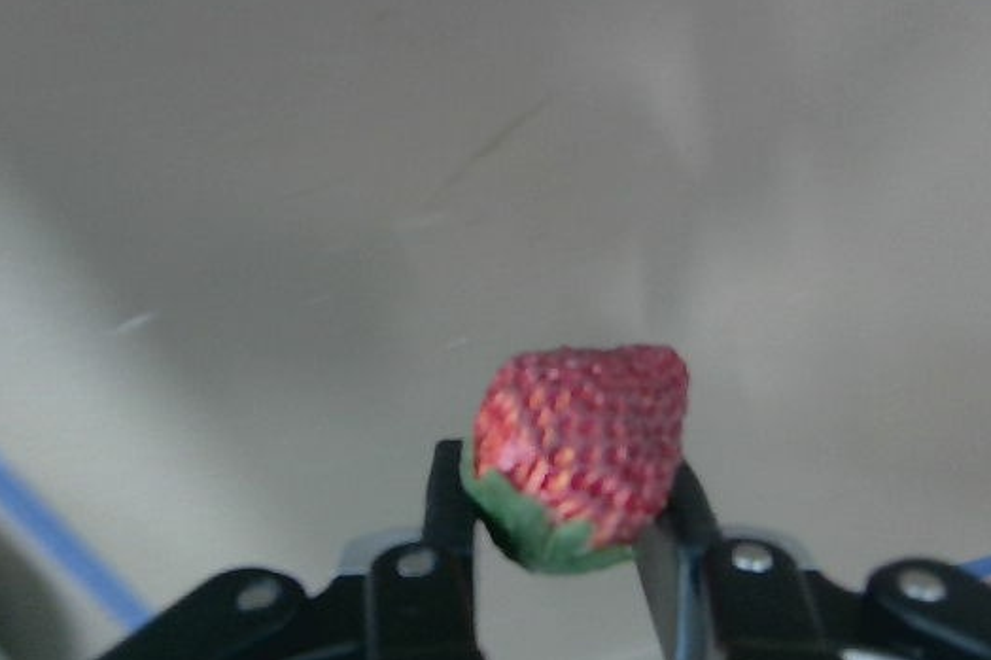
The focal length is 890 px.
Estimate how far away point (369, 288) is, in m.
0.176
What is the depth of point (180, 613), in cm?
10.1
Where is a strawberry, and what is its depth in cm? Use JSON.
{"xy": [575, 452], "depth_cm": 12.5}
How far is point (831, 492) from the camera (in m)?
0.225
